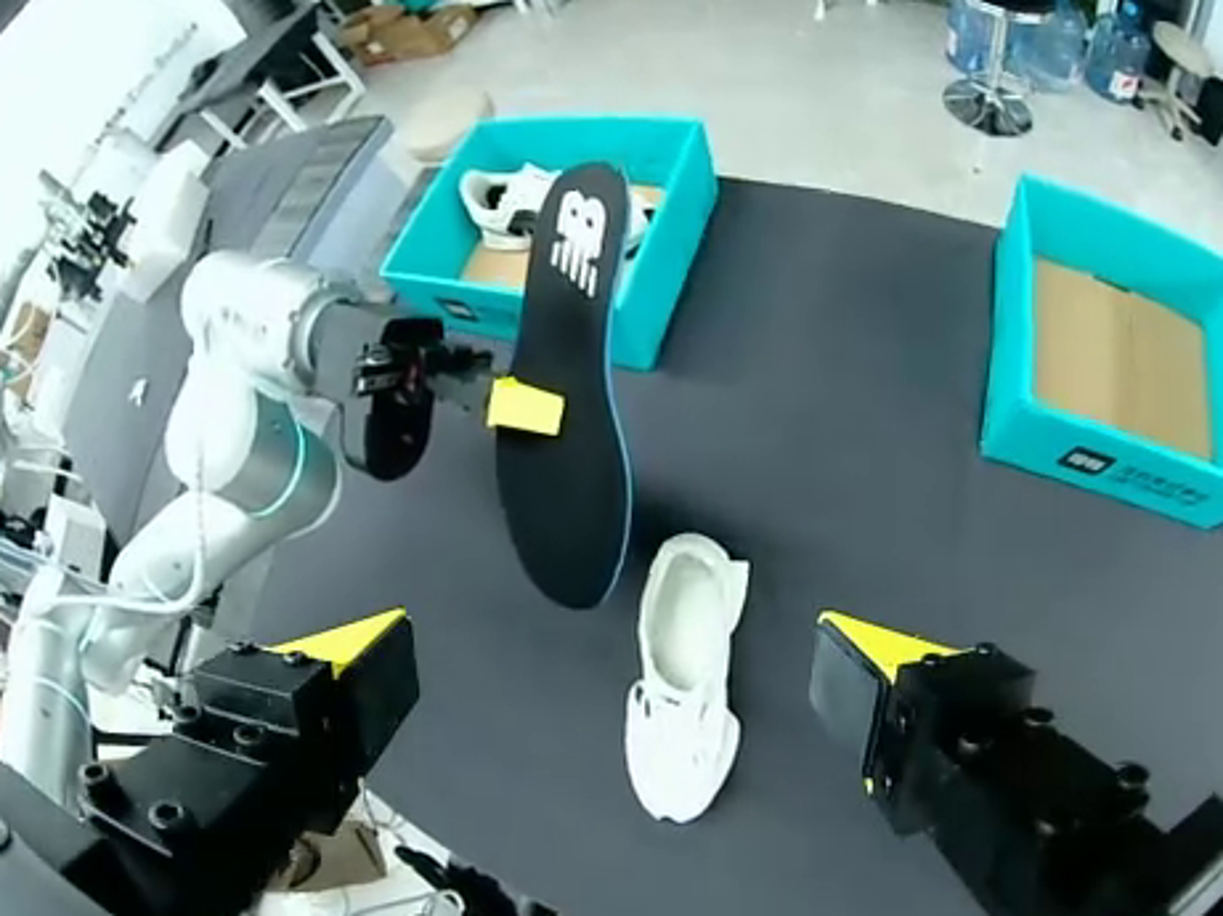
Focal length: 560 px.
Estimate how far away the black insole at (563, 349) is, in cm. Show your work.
Actual size ≈ 26.0 cm
Edges: (563, 173), (563, 604)
Apparent size = 604 − 173 = 431 px
Depth = focal length × actual size ÷ apparent size = 560 × 26.0 ÷ 431 = 33.8 cm
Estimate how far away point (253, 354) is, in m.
0.349
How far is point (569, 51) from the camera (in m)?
2.378
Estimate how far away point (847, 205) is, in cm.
67.4
